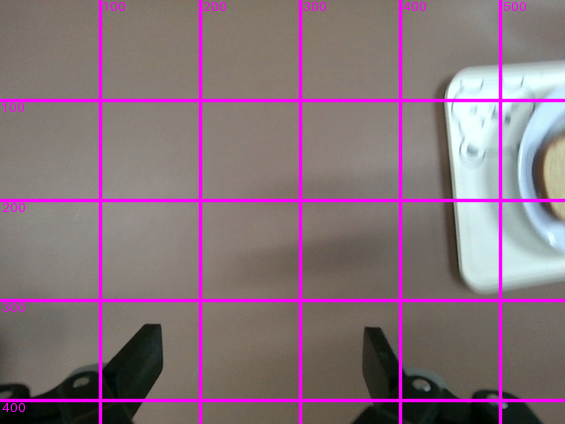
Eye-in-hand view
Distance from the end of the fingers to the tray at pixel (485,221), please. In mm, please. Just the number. 377
